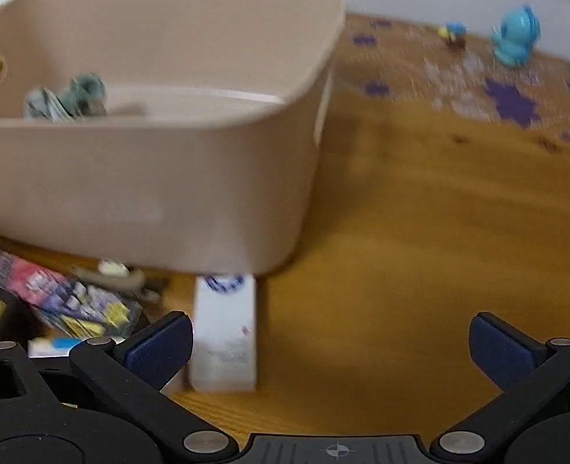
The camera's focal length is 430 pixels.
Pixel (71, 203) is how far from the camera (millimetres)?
About 199 millimetres.
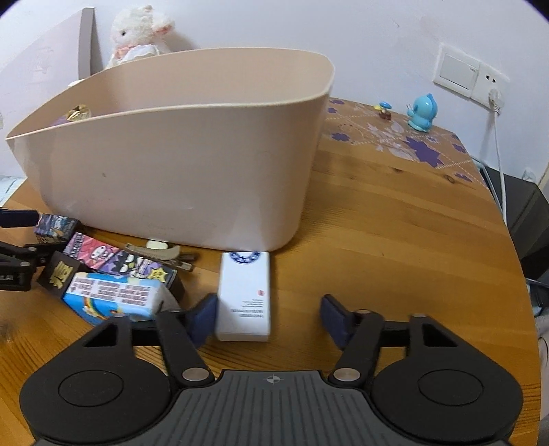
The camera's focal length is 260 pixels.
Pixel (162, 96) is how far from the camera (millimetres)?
About 276 millimetres.
